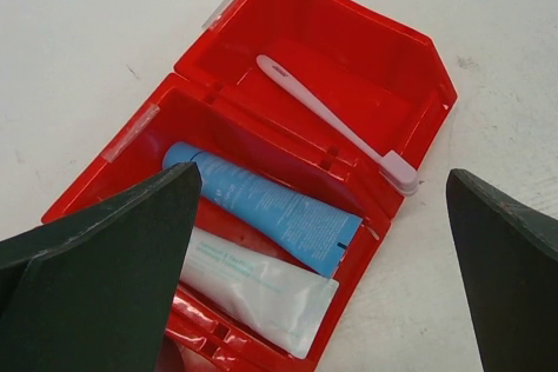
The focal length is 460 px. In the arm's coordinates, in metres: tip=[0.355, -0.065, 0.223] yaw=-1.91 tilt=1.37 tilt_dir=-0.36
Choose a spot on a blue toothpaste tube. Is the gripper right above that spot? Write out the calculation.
Blue toothpaste tube: at (311, 230)
Where the gripper would land: (309, 268)
Offset right in the picture ≈ 0.000 m
Offset up in the picture ≈ 0.024 m
Picture right, in the arm's axes = (cos(yaw), sin(yaw)) = (cos(-1.91), sin(-1.91)) = (-0.333, -0.943)
Picture up, in the arm's axes = (-sin(yaw), cos(yaw)) = (0.943, -0.333)
Move = offset right · picture right + offset up · picture up = 0.000 · (-0.333, -0.943) + 0.024 · (0.943, -0.333) = (0.023, -0.008) m
Target = tip + move = (0.355, -0.065) + (0.023, -0.008) = (0.378, -0.073) m
Length of the move = √(0.023² + (-0.008)²) = 0.024 m
Lined up (within 0.02 m)? 0.024 ≥ 0.02, so no
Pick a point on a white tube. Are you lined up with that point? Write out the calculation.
White tube: at (283, 300)
Where the gripper would land: (309, 268)
Offset right in the picture ≈ -0.015 m
Offset up in the picture ≈ -0.019 m
Picture right, in the arm's axes = (cos(yaw), sin(yaw)) = (cos(-1.91), sin(-1.91)) = (-0.333, -0.943)
Picture up, in the arm's axes = (-sin(yaw), cos(yaw)) = (0.943, -0.333)
Move = offset right · picture right + offset up · picture up = -0.015 · (-0.333, -0.943) + (-0.019) · (0.943, -0.333) = (-0.013, 0.020) m
Target = tip + move = (0.355, -0.065) + (-0.013, 0.020) = (0.342, -0.045) m
Length of the move = √((-0.013)² + 0.020²) = 0.024 m
Lined up (within 0.02 m)? 0.024 ≥ 0.02, so no
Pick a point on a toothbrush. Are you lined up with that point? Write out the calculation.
Toothbrush: at (398, 171)
Where the gripper would land: (309, 268)
Offset right in the picture ≈ 0.054 m
Offset up in the picture ≈ 0.057 m
Picture right, in the arm's axes = (cos(yaw), sin(yaw)) = (cos(-1.91), sin(-1.91)) = (-0.333, -0.943)
Picture up, in the arm's axes = (-sin(yaw), cos(yaw)) = (0.943, -0.333)
Move = offset right · picture right + offset up · picture up = 0.054 · (-0.333, -0.943) + 0.057 · (0.943, -0.333) = (0.036, -0.070) m
Target = tip + move = (0.355, -0.065) + (0.036, -0.070) = (0.391, -0.135) m
Length of the move = √(0.036² + (-0.070)²) = 0.079 m
Lined up (within 0.02 m)? 0.079 ≥ 0.02, so no
